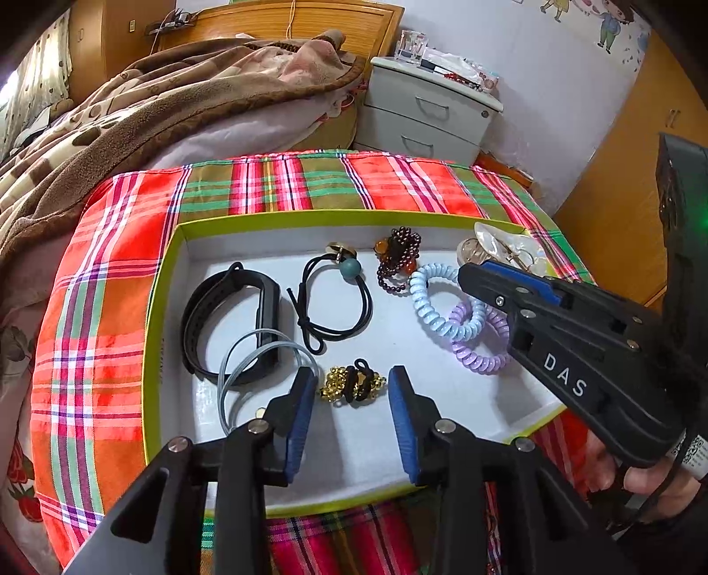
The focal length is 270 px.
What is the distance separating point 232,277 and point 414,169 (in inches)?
9.24

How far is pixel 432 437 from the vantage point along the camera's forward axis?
7.4 centimetres

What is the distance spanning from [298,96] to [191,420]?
54.7 centimetres

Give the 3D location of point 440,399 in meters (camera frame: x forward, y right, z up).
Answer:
(0.139, 0.050, -0.053)

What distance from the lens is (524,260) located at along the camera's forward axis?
0.177 meters

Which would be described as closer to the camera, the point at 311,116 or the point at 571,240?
the point at 311,116

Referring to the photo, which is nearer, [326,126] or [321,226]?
[321,226]

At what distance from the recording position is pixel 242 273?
0.139 m

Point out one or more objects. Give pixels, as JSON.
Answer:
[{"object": "black band", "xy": [230, 309]}, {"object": "gold-bead hair tie", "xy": [352, 385]}]

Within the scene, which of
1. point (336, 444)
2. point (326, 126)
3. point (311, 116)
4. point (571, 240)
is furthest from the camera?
point (571, 240)

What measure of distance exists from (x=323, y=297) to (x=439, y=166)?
0.774 feet

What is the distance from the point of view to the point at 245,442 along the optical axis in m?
0.067

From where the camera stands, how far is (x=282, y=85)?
1.327 feet

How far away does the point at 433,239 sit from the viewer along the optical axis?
19.6 cm

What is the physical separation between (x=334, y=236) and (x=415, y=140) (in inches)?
28.86

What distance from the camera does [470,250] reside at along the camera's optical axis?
0.616ft

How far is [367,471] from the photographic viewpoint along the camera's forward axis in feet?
0.368

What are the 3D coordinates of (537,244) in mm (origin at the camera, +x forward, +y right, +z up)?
(168, 143, 45)
